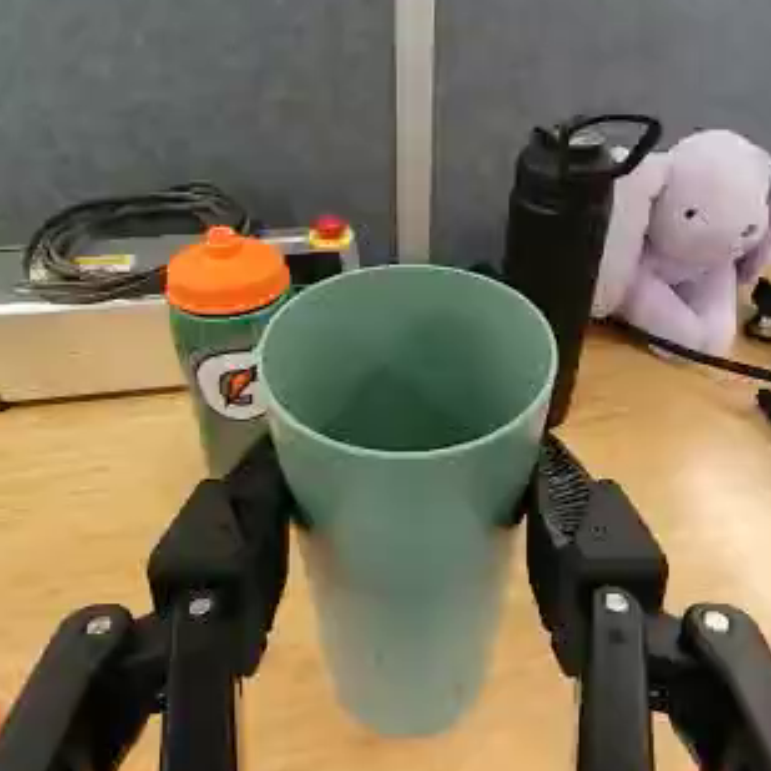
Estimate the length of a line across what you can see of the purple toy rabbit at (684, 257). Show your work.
Actual size: about 19.5 cm
Edges: (661, 333), (724, 130)
Size in the image = sqrt((724 - 661)^2 + (333 - 130)^2) = 213 px
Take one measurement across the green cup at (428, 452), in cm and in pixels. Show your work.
Actual size: about 13.7 cm
Edges: (384, 267), (483, 677)
Size in the image = sqrt((483 - 384)^2 + (677 - 267)^2) = 422 px
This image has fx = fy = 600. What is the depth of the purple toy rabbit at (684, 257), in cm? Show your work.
Distance = focal length * actual size / size in the image = 600 * 19.5 / 213 = 54.9 cm
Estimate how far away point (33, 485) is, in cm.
46.0
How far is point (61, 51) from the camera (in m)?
0.564
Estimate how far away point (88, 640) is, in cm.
11.5
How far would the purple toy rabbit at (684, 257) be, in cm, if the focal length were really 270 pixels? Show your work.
Distance = focal length * actual size / size in the image = 270 * 19.5 / 213 = 24.7 cm
